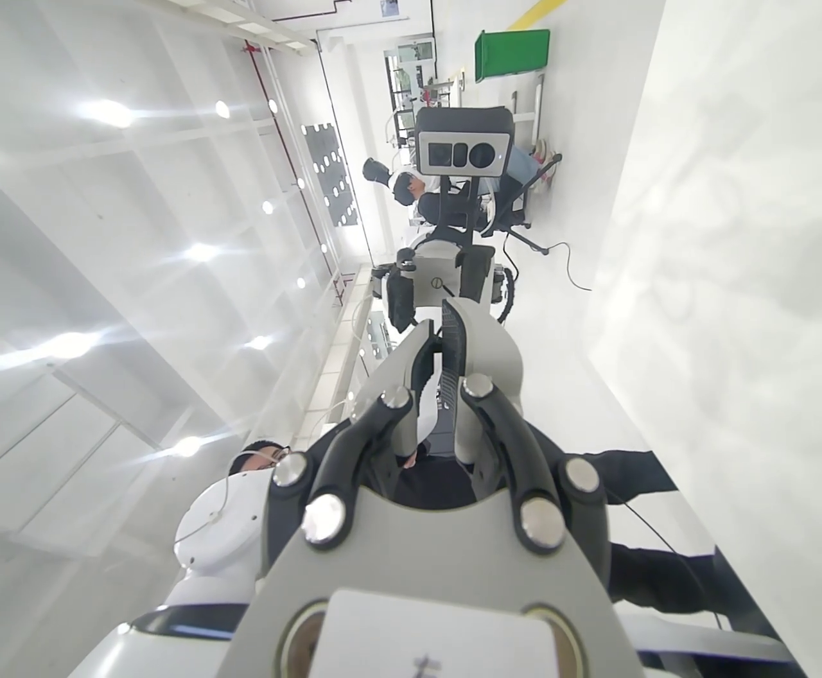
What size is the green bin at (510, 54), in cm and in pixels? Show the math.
True size ≈ 49.0 cm
Opposite edges: (474, 57), (547, 54)
Size in the image = √((547 − 474)² + (57 − 54)²) = 73 px
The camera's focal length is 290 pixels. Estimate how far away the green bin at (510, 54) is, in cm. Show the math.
Depth = focal length × true size / size in the image = 290 × 49.0 / 73 = 194.7 cm
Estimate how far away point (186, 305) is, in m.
3.708
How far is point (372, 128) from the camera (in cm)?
588.4
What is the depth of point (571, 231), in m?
1.881
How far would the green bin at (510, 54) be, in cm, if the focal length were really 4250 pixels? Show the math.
Depth = focal length × true size / size in the image = 4250 × 49.0 / 73 = 2852.7 cm
